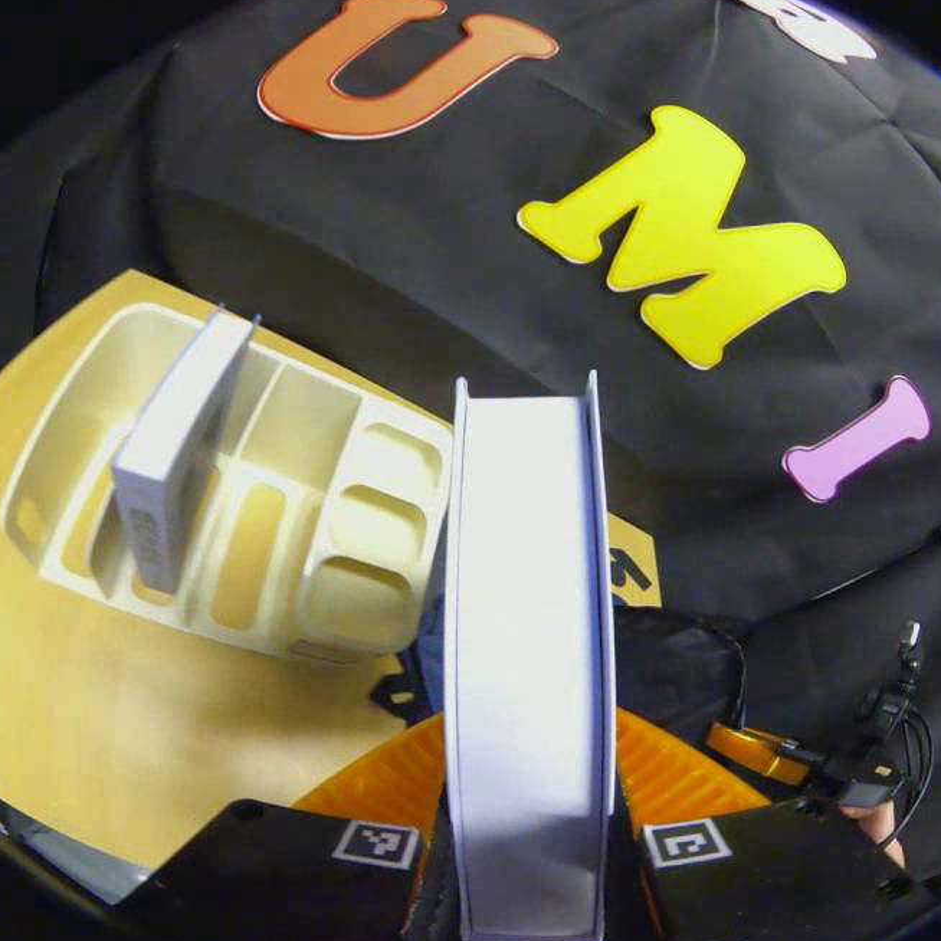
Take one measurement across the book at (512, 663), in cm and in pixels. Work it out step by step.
Physical size ≈ 4.0 cm
Edges: (443, 663), (612, 663)
Apparent size = 612 - 443 = 169 px
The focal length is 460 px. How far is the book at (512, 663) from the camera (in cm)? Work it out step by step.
Distance = focal length * physical size / apparent size = 460 * 4.0 / 169 = 10.9 cm
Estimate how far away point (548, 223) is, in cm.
42.6
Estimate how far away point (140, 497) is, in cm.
18.8
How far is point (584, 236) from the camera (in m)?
0.44
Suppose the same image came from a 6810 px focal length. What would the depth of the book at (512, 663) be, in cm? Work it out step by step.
Distance = focal length * physical size / apparent size = 6810 * 4.0 / 169 = 161.2 cm
